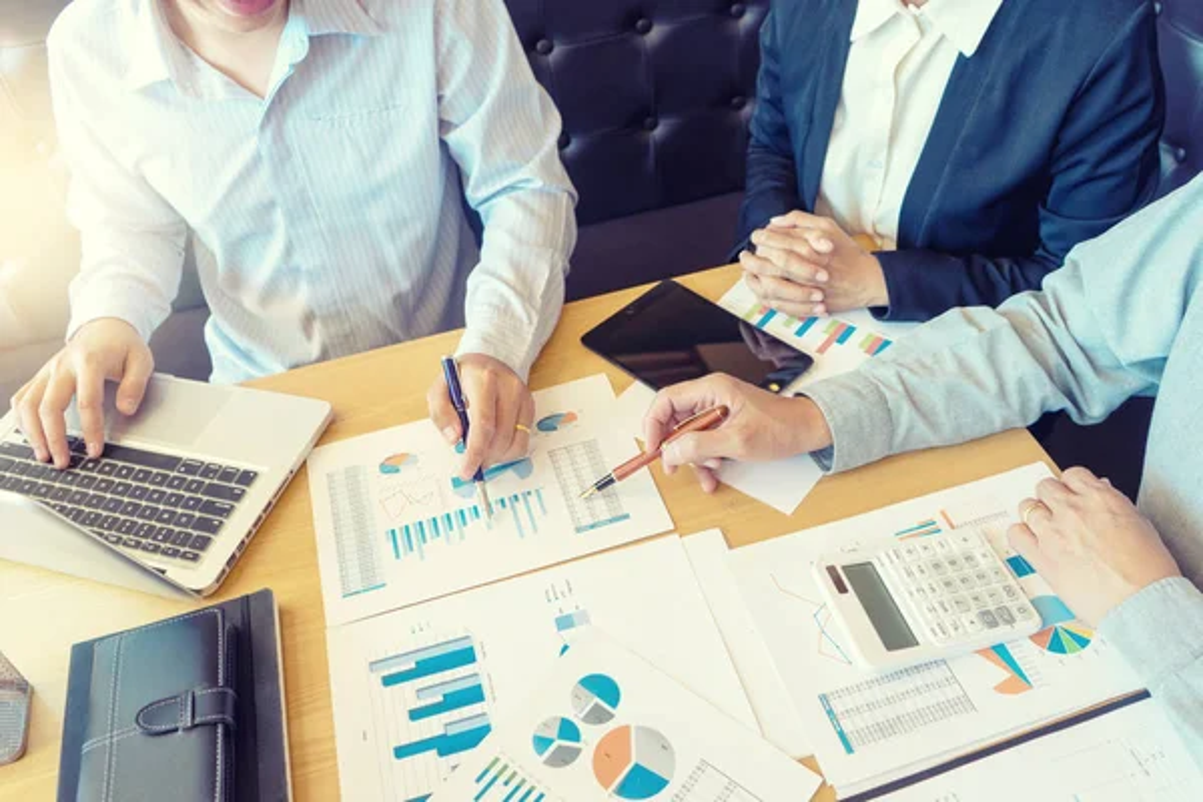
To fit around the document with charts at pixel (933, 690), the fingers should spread 267 mm.
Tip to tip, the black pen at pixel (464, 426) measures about 144 mm.
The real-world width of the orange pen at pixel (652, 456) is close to 12 mm.
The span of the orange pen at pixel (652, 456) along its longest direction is 142 mm.
